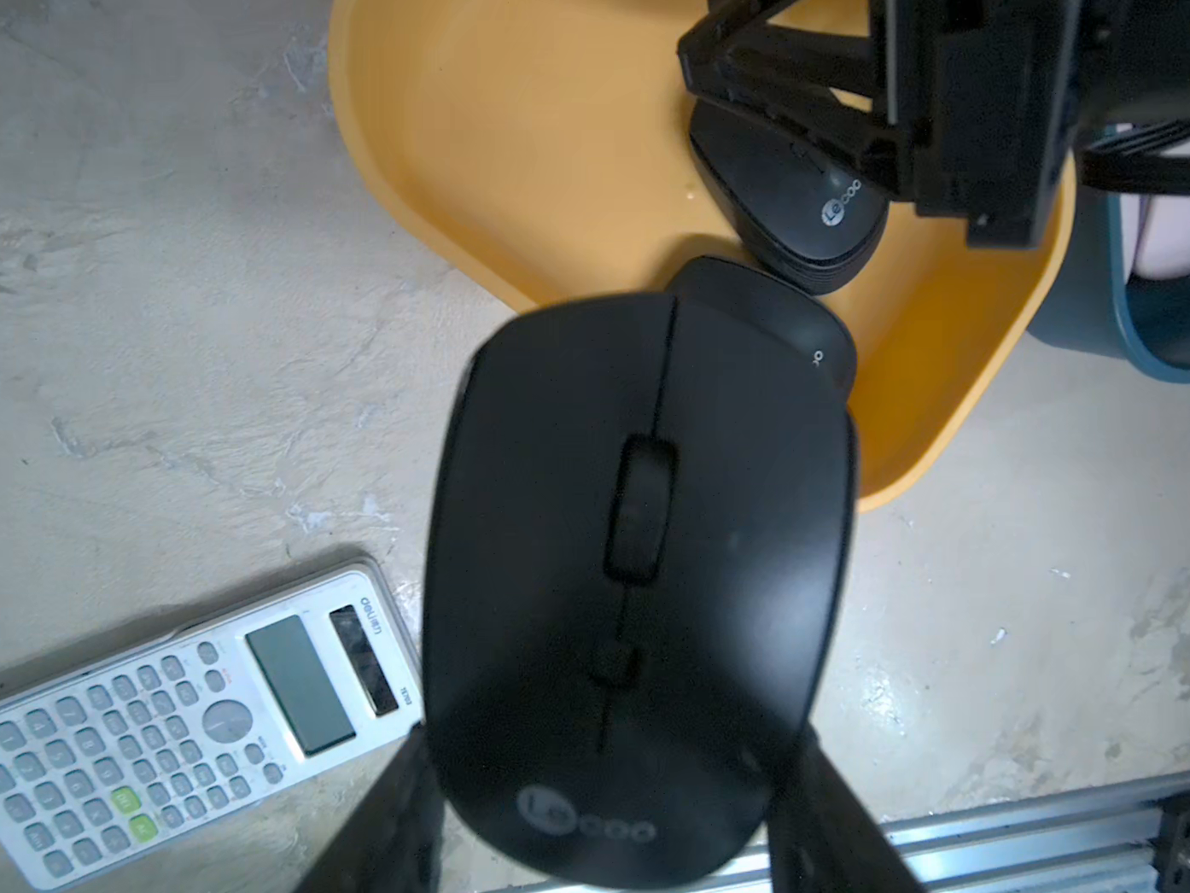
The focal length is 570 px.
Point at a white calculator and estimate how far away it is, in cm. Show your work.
Location: (137, 747)
Endpoints: (151, 643), (221, 815)
Size in pixels = √((221 - 151)² + (815 - 643)²) = 186 px
Physical size ≈ 7.5 cm
Depth = focal length × physical size / size in pixels = 570 × 7.5 / 186 = 23.0 cm
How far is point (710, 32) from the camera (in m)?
0.168
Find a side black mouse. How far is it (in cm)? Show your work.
Location: (564, 733)
Endpoints: (578, 881), (681, 297)
Size in pixels = √((681 - 578)² + (881 - 297)²) = 593 px
Physical size ≈ 7.6 cm
Depth = focal length × physical size / size in pixels = 570 × 7.6 / 593 = 7.3 cm
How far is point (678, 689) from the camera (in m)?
0.073
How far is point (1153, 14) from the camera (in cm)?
10.0
